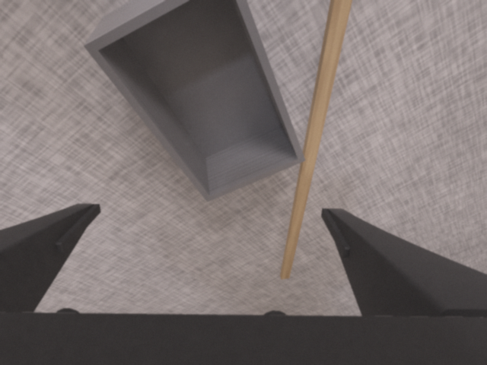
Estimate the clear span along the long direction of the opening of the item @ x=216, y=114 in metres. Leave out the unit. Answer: 0.08
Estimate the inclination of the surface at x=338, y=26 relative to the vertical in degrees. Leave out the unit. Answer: 90
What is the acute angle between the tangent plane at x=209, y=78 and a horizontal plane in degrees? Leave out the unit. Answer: 0
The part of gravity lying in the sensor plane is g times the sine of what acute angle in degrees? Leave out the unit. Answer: 44
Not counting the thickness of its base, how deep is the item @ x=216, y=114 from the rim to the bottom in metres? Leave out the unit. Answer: 0.03
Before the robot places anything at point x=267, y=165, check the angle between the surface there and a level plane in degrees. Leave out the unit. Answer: 90
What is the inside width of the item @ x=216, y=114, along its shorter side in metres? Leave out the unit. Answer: 0.05
